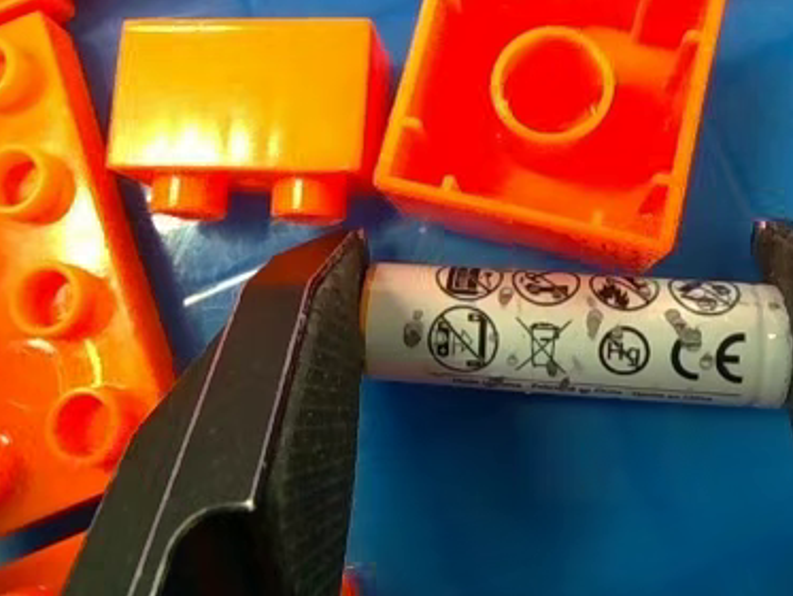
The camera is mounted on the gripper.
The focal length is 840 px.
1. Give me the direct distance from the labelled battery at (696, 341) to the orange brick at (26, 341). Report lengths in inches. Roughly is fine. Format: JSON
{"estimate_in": 3}
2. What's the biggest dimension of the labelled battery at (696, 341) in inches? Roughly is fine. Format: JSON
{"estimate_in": 2}
